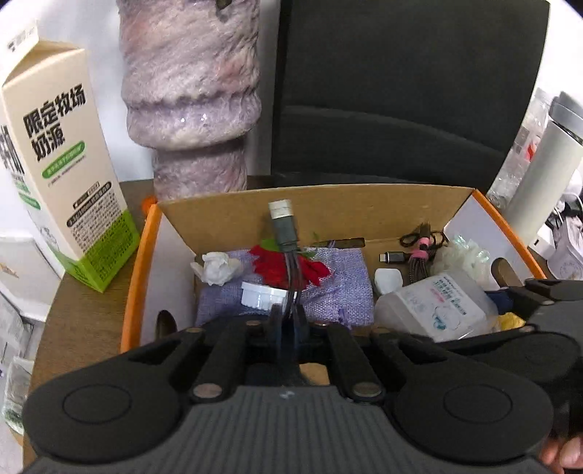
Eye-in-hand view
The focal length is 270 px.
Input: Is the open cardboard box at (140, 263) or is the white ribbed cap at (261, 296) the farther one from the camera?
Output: The white ribbed cap.
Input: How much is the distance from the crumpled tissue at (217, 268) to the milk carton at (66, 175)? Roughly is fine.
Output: 133mm.
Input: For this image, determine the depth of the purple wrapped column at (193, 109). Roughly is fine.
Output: 178mm.
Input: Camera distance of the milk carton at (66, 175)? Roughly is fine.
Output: 136mm.
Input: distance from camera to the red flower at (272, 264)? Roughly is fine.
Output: 199mm.
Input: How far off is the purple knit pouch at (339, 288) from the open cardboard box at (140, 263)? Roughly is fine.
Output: 137mm.
